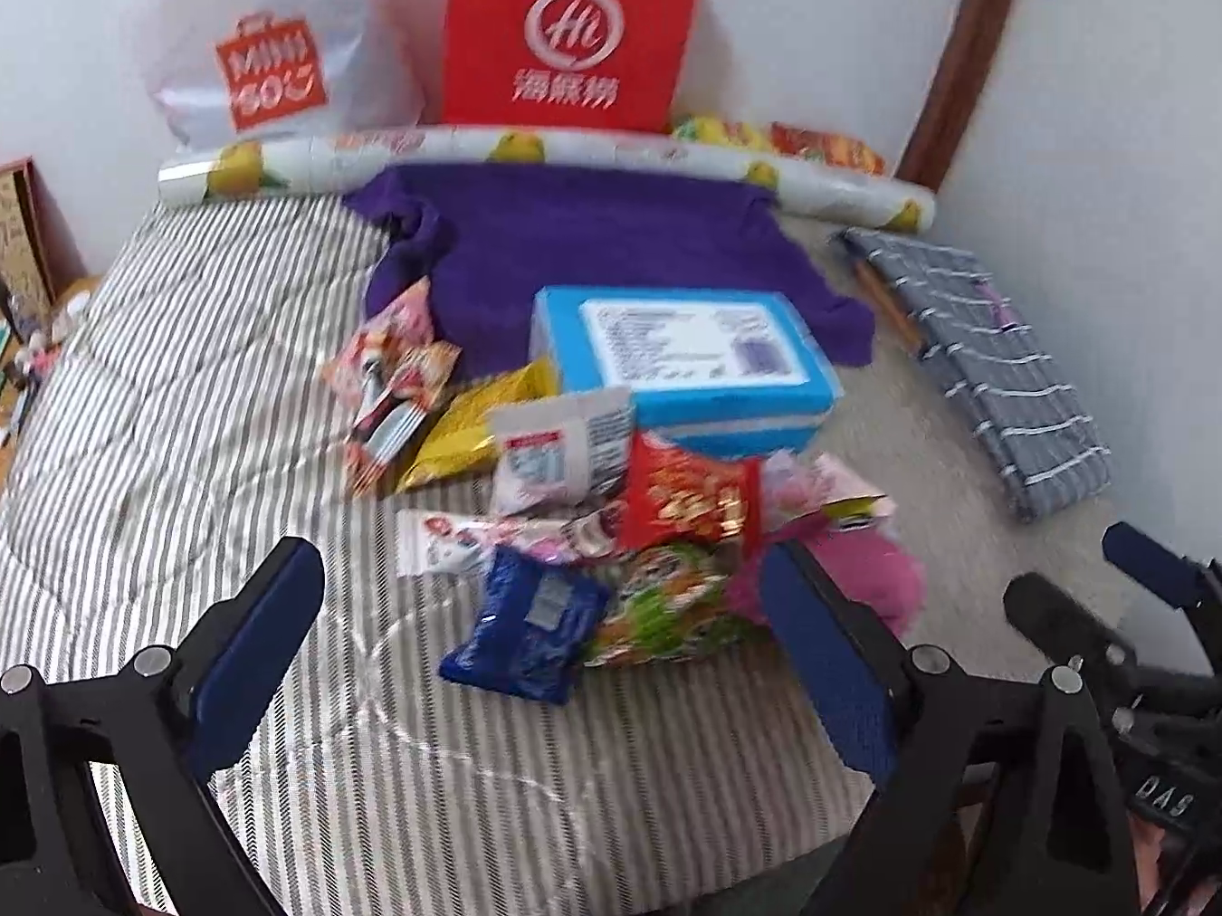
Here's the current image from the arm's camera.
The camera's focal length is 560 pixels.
With a gradient filter shading the lower part of the frame, which of the dark blue snack packet at (x=539, y=611) or the yellow packet at (x=459, y=443) receives heavier shading?
The dark blue snack packet
If the photo were a map with north at the top, would the dark blue snack packet at (x=539, y=611) be south of the yellow packet at (x=459, y=443)?
Yes
